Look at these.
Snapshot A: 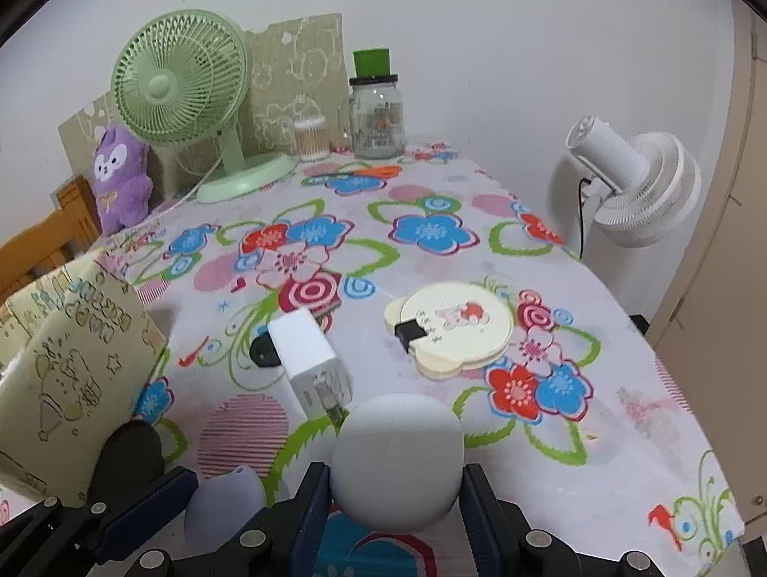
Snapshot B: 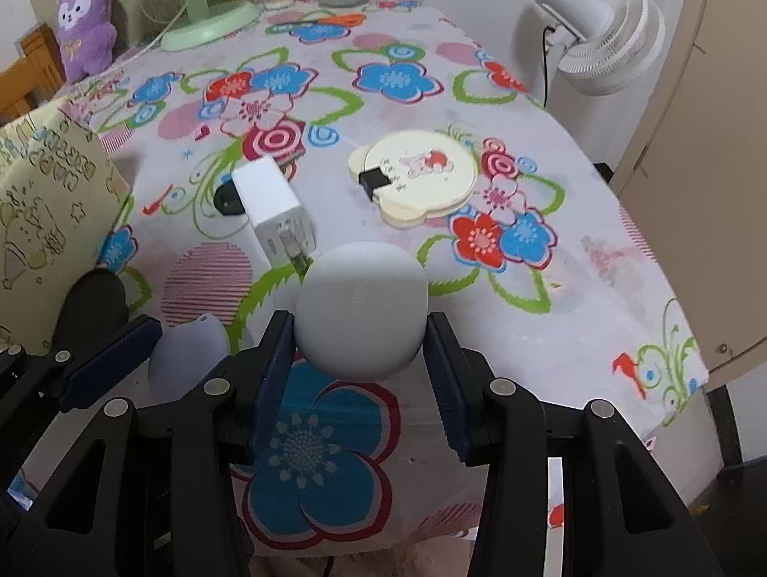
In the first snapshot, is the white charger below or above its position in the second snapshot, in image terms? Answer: Below
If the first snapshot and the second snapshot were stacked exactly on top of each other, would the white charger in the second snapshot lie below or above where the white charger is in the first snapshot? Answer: Above
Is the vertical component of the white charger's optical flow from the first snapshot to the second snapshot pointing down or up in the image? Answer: Up
